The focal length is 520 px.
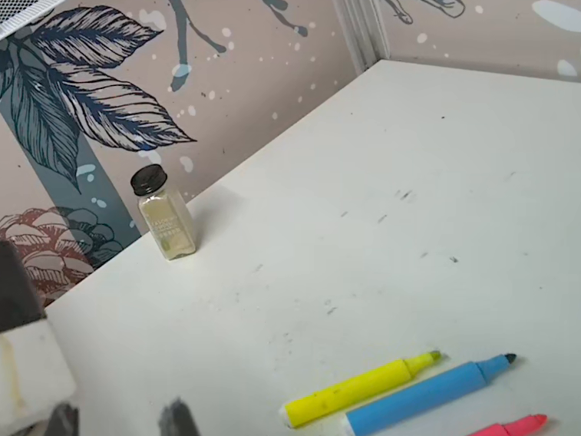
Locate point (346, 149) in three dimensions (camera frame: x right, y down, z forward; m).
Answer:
(0.061, -0.083, 0.696)

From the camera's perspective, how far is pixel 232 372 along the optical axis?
1.611ft

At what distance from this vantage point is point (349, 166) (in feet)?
2.187

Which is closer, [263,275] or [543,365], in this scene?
[543,365]

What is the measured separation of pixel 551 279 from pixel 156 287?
360 mm

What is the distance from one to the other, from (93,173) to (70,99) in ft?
0.349

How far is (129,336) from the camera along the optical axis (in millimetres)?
556

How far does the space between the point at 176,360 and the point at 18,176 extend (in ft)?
1.051

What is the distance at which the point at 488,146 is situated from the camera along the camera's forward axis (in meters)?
0.617

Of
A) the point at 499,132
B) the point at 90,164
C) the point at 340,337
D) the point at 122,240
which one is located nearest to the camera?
the point at 340,337

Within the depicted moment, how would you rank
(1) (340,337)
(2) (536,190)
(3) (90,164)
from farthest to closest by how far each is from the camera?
(3) (90,164)
(2) (536,190)
(1) (340,337)

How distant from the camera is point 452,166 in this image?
61.0cm

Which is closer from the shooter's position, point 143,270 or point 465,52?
point 143,270

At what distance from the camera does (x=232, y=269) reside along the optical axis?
592 mm

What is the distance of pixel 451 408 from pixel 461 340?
54 mm

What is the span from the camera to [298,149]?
2.401ft

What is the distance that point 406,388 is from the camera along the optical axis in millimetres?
428

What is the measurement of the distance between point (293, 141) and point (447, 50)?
0.243m

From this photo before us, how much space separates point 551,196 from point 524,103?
0.148 m

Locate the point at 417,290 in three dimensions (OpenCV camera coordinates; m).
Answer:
(0.096, 0.053, 0.505)

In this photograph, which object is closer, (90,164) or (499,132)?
(499,132)

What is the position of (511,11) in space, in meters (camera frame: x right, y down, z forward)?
(0.248, -0.234, 0.703)

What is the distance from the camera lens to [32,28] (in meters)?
0.579
